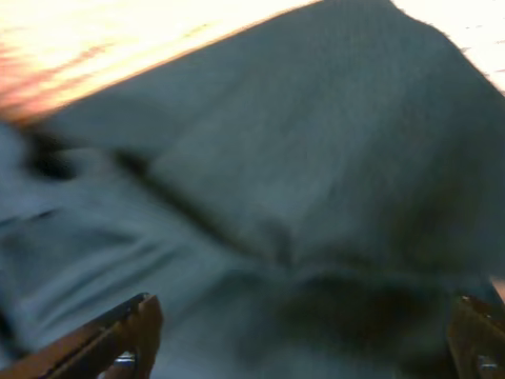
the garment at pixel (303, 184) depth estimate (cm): 17
